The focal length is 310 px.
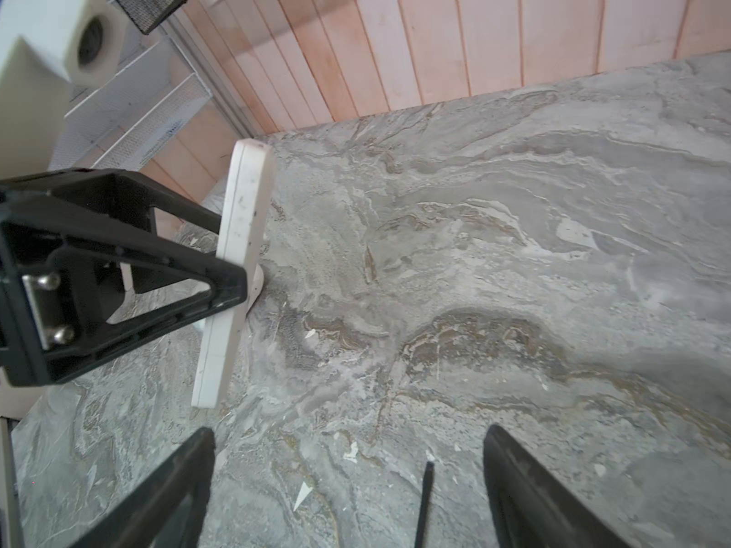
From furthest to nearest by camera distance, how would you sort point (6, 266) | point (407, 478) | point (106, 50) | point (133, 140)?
1. point (133, 140)
2. point (407, 478)
3. point (106, 50)
4. point (6, 266)

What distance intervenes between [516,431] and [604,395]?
56 millimetres

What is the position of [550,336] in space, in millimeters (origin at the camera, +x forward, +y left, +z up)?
(228, -131, -41)

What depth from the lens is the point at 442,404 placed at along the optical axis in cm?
23.2

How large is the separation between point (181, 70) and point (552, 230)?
0.749 metres

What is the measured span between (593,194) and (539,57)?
21.9cm

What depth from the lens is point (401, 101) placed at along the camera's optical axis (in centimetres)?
52.2

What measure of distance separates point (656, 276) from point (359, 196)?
30.3 centimetres

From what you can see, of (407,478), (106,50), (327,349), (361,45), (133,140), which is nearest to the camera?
(106,50)

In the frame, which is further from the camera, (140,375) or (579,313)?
(140,375)

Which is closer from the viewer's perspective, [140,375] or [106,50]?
[106,50]

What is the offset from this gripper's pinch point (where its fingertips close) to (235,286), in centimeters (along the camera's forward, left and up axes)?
(3.8, 5.1, 4.4)

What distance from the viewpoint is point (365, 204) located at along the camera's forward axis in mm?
402

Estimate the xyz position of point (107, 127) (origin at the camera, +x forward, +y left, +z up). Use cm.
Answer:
(54.3, 48.6, 25.9)

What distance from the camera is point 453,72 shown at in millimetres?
449

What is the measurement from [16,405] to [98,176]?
687mm

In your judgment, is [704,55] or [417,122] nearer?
[704,55]

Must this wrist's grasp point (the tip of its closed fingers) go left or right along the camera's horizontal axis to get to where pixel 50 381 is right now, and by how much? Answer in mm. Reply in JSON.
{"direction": "left", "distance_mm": 110}

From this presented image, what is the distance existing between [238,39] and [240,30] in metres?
0.020

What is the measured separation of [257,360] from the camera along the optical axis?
0.333 meters

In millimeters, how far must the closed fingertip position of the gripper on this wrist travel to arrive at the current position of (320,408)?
189

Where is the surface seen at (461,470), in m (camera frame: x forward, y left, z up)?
(0.206, -0.061, -0.120)

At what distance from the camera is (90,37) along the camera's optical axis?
0.369 ft

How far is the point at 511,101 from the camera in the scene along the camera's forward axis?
0.391 metres

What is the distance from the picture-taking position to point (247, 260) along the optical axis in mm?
135

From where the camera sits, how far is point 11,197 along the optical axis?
103 millimetres

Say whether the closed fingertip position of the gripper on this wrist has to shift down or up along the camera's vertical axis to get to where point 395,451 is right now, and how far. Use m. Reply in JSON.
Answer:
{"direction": "down", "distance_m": 0.073}
